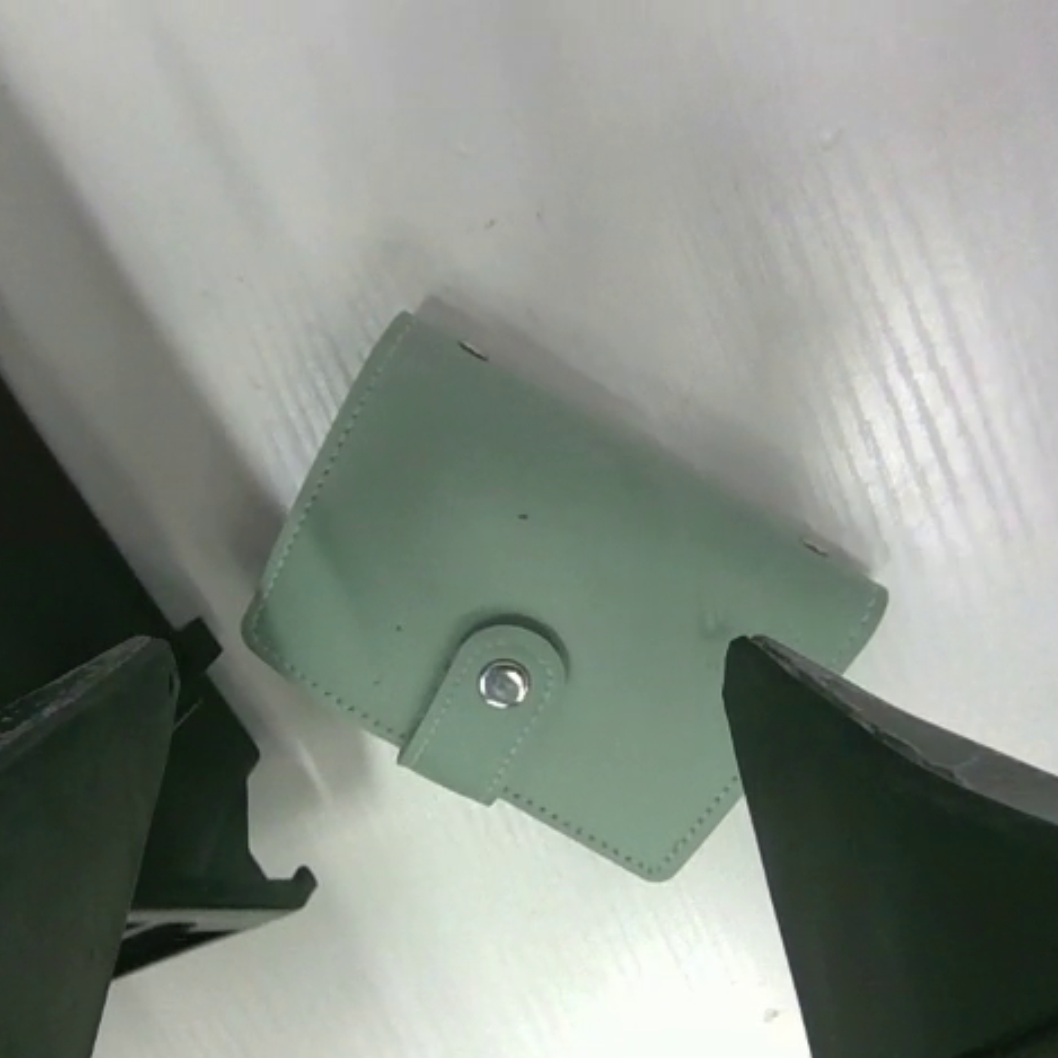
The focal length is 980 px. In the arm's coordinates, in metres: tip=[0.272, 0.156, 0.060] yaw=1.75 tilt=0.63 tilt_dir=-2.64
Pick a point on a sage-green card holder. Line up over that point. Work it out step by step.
Sage-green card holder: at (517, 580)
Where the gripper would land: (497, 569)
Offset right in the image ≈ 0.004 m
Offset up in the image ≈ -0.002 m
Image right, in the arm's axes = (cos(yaw), sin(yaw)) = (cos(1.75), sin(1.75)) = (-0.178, 0.984)
Image up, in the arm's axes = (-sin(yaw), cos(yaw)) = (-0.984, -0.178)
Move = offset right × image right + offset up × image up = 0.004 × (-0.178, 0.984) + (-0.002) × (-0.984, -0.178) = (0.001, 0.004) m
New position = tip + move = (0.272, 0.156) + (0.001, 0.004) = (0.273, 0.160) m
Distance to move = √(0.001² + 0.004²) = 0.004 m
Lined up to begin with (within 0.02 m)? 0.004 < 0.02, so yes
